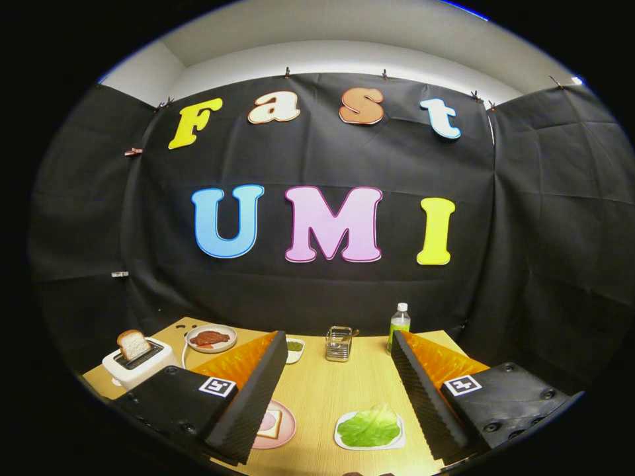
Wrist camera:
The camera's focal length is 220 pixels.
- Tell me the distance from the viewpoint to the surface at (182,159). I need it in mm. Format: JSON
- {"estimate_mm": 828}
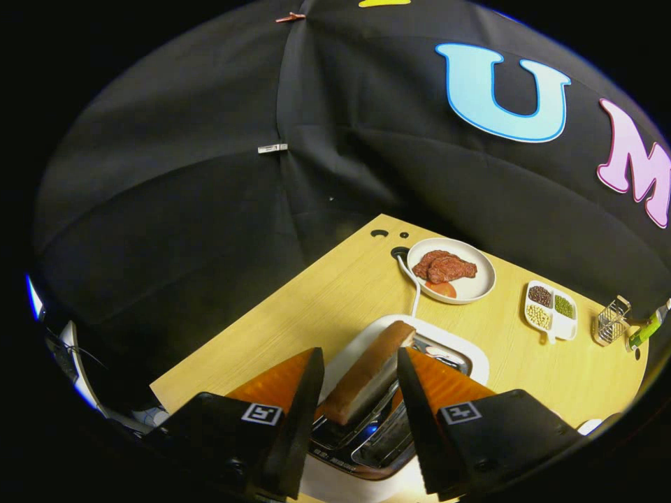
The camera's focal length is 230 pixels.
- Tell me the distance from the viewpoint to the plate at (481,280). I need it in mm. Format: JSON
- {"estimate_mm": 412}
